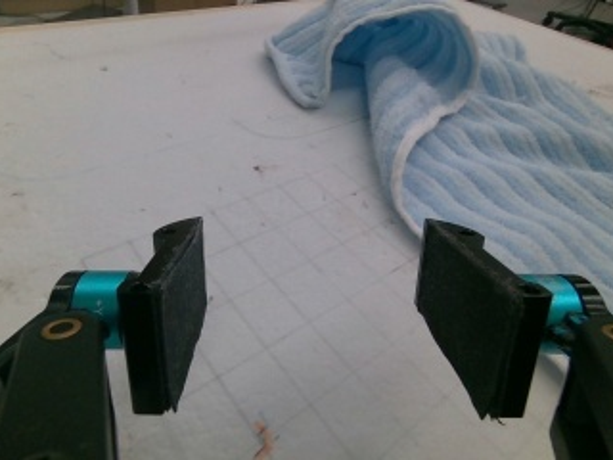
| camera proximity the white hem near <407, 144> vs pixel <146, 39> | The white hem near <407, 144>. |
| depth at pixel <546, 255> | 8 inches. |
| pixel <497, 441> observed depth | 5 inches. |
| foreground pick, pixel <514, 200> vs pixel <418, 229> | Pixel <418, 229>. |
